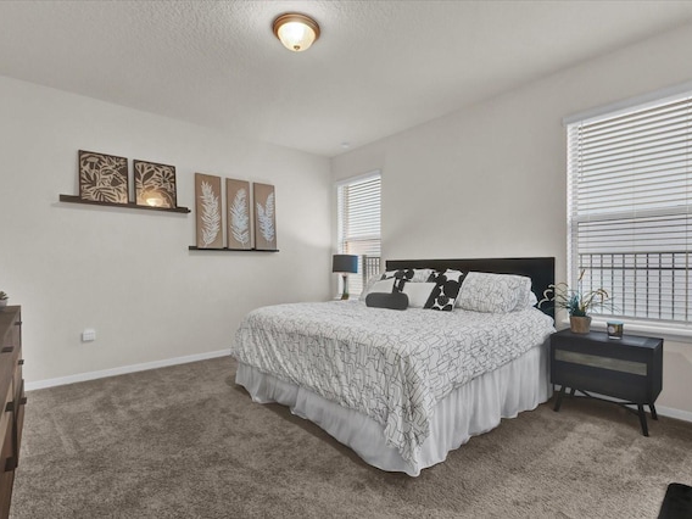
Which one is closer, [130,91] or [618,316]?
[618,316]

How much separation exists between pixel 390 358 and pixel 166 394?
225 cm

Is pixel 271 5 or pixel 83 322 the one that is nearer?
pixel 271 5

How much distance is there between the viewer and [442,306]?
3.16m

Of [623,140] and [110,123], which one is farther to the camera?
[110,123]

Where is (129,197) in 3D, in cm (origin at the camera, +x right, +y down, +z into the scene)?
(-221, -63, 395)

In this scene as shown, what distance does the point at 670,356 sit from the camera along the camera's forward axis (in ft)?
8.49

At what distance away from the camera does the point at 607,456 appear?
207 cm

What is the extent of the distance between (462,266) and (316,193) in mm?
2506

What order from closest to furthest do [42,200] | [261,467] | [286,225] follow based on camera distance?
[261,467] < [42,200] < [286,225]

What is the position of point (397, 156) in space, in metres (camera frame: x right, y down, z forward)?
(0.63, -1.26, 4.62)

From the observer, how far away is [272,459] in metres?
2.11

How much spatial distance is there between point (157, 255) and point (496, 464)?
3.71 metres

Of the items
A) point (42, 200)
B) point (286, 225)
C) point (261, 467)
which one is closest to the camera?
point (261, 467)

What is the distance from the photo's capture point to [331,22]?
252 centimetres

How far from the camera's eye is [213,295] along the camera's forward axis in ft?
14.8

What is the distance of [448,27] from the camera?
2.56 meters

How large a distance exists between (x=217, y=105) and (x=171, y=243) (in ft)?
5.06

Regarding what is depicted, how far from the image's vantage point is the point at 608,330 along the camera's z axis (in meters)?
2.60

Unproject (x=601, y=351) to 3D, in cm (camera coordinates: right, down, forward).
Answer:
(171, 62, 250)

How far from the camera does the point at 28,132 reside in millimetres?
3421

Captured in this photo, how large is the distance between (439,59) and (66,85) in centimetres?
328

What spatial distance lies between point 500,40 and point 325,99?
64.2 inches
